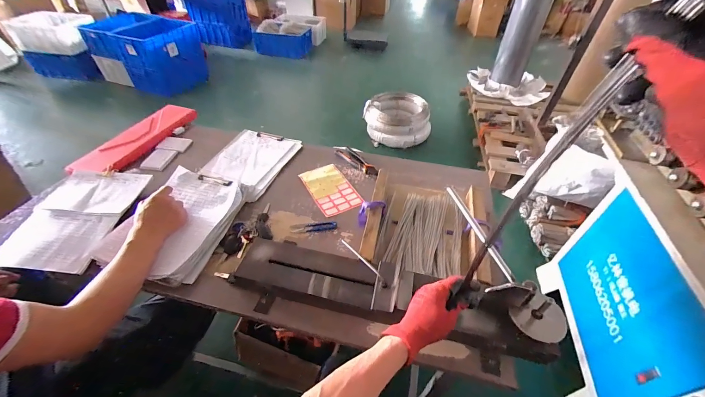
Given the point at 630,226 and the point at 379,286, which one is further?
the point at 630,226

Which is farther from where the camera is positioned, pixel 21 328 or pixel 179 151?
pixel 179 151

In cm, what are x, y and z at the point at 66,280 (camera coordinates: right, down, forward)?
(-73.6, 21.1, 76.7)

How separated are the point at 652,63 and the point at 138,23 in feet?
8.832

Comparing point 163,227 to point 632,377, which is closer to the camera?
point 163,227

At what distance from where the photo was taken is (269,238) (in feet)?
2.297

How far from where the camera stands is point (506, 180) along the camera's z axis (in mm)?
1673

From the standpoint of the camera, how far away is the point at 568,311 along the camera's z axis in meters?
1.127

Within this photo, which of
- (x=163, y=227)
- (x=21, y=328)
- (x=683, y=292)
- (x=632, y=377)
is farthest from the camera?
(x=632, y=377)

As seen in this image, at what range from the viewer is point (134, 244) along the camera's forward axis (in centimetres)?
60.2

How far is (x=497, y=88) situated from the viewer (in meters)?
2.145

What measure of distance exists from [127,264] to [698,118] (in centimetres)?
79.1

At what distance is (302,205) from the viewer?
2.549 ft

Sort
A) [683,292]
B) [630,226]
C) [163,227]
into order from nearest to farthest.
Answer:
[163,227] < [683,292] < [630,226]

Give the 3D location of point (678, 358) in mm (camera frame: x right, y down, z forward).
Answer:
(776, 381, 709)

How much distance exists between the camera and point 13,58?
170.1cm

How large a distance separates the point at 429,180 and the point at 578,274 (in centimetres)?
73.8

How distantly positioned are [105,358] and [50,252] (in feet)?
0.810

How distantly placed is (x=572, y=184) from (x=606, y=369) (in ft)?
2.592

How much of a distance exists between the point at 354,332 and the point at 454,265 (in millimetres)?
253

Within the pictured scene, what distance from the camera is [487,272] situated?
0.595 m

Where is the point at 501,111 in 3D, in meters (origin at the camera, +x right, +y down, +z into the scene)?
(1.031, -0.602, 2.069)

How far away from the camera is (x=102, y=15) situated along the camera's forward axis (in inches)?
79.57
